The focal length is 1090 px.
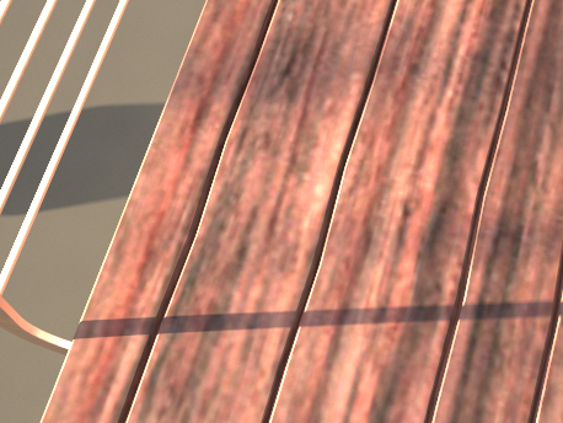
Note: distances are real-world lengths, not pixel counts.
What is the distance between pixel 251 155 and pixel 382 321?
28 cm

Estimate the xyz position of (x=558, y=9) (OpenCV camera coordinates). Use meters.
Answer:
(0.38, -0.28, 1.47)

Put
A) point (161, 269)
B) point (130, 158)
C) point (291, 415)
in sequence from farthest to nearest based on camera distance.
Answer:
point (130, 158)
point (161, 269)
point (291, 415)

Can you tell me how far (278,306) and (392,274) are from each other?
14 cm

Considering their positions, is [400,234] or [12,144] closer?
[400,234]

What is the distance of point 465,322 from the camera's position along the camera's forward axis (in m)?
1.30

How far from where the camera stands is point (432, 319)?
4.27 ft

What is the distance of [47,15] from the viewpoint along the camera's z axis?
1.22 m

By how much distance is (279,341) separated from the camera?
131 cm

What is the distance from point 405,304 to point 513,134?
0.90 feet

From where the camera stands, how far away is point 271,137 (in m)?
1.43

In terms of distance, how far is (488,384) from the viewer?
1.26 metres

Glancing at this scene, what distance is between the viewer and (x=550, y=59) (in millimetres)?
1435

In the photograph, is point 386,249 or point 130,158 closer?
point 386,249

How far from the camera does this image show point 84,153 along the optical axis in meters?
11.2

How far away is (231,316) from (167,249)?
123mm

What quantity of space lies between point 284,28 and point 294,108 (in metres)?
0.13

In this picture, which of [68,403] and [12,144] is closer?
[68,403]

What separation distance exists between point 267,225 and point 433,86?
0.29 meters

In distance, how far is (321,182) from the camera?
1393 millimetres

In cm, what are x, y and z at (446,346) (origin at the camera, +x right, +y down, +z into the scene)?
(20, 16, 129)

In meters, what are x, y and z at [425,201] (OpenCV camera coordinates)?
(0.18, -0.01, 1.37)

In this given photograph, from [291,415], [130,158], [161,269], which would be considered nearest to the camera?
[291,415]
